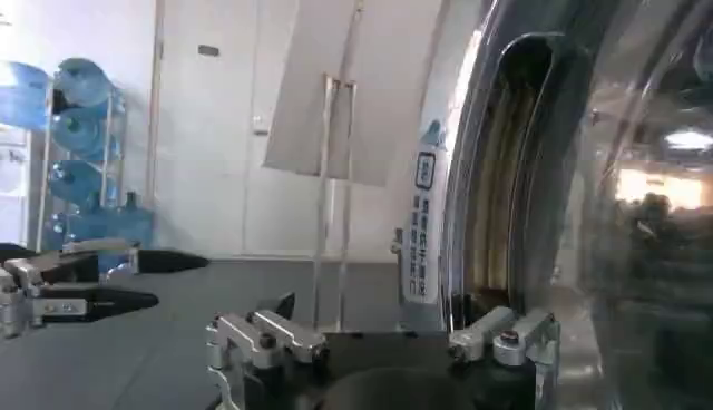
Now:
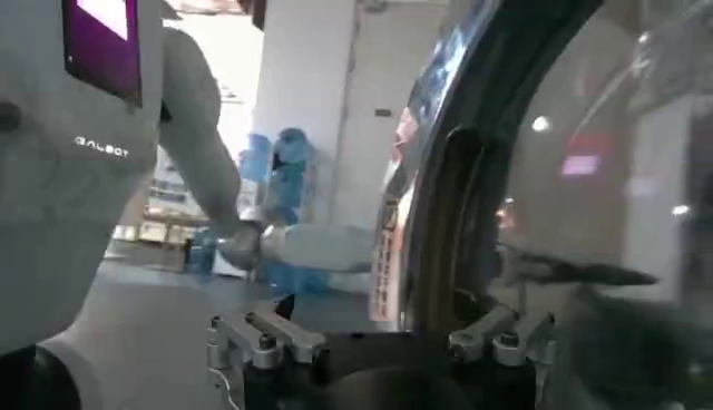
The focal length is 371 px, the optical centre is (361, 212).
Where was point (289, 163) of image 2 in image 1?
[80, 105]
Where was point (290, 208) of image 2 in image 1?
[88, 165]
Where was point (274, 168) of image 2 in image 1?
[56, 112]
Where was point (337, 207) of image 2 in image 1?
[158, 163]
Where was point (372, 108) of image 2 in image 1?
[196, 43]
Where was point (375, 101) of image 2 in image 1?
[201, 35]
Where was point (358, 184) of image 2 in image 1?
[184, 134]
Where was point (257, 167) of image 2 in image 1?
[28, 109]
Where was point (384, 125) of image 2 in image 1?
[211, 66]
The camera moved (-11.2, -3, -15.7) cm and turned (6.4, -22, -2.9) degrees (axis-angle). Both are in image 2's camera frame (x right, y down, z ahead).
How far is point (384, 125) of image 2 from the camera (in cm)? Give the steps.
Same point in image 1: (211, 66)
Lens distortion: small
With the camera's turn undone = (211, 66) rotated by (-6.4, 22, 2.9) degrees = (369, 117)
Parallax in x = 369 − 384 = -15 px
Pixels from centre = 369 − 361 = 8 px
Depth = (focal length × move right − pixels from centre × move ahead) ÷ parallax = (371 × (-11.2) − 8 × (-15.7)) ÷ (-15) = (-4155.2 − (-125.6)) ÷ (-15) = -4029.6 ÷ (-15) = 268.6 cm
